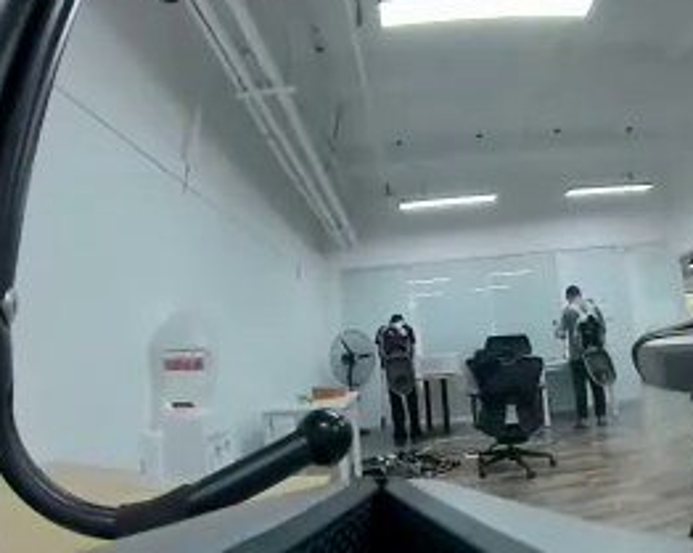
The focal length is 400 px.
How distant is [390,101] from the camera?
3820mm

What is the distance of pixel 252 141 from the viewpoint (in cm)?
330.3

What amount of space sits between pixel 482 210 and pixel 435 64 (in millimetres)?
2056

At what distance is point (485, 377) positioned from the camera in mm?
2737

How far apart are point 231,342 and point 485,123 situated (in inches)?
136.36

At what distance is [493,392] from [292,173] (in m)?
2.404

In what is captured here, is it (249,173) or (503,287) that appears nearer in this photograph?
(249,173)

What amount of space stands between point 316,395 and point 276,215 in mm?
1727

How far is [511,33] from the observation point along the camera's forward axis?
286.2 cm

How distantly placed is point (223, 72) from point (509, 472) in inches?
146.45

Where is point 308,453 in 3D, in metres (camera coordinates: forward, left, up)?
(0.132, 0.014, -0.062)

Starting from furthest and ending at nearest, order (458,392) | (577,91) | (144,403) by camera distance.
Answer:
(458,392), (577,91), (144,403)

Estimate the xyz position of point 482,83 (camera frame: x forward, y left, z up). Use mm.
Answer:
(3493, -1275, 1855)

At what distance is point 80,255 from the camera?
1.425 m

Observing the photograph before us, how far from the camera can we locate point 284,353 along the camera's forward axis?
11.721ft

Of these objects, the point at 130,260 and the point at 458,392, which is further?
the point at 458,392

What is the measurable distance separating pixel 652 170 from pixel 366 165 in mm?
3758

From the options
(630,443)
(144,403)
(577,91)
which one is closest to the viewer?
(144,403)

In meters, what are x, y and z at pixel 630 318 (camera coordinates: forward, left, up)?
(4.097, -3.368, -0.488)

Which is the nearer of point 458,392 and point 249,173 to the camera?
point 249,173

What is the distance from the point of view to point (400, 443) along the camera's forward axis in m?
3.966

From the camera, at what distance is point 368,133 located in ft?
14.482

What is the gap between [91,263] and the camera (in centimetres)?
147.9
